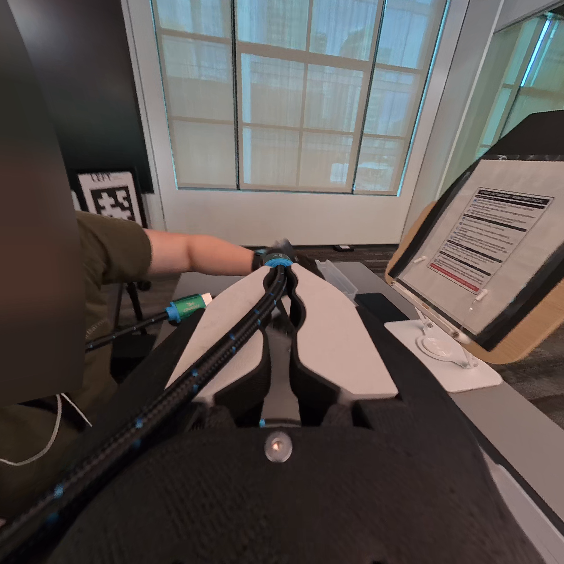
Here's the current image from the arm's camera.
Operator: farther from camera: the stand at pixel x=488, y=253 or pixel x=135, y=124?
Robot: pixel x=135, y=124
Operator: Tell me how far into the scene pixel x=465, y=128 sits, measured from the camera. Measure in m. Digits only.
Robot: 2.88
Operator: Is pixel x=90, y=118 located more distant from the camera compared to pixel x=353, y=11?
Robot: No.
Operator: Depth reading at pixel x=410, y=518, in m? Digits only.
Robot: 0.04
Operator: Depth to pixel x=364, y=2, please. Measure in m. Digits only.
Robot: 2.40
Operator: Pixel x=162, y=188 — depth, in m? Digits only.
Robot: 2.69
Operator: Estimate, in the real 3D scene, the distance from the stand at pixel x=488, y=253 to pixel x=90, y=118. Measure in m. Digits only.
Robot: 1.74
